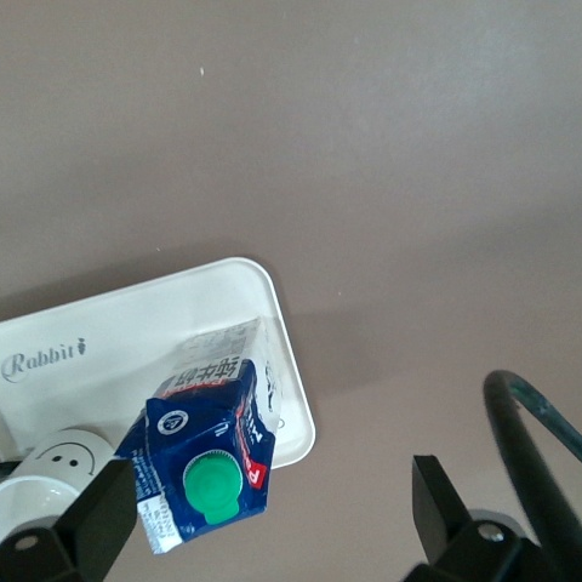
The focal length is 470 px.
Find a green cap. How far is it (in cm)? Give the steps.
Pixel: (211, 475)
Edge pixels: (212, 450), (212, 524)
Apparent size = 524 - 450 = 74 px
Real size ≈ 4.1 cm
Depth = focal length * real size / apparent size = 470 * 4.1 / 74 = 26.0 cm
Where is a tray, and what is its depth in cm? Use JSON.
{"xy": [81, 363], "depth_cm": 45.0}
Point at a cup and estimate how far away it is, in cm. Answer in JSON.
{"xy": [20, 512], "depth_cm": 41.9}
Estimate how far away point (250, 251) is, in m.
0.439
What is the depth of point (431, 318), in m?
0.465
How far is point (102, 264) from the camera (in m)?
0.434
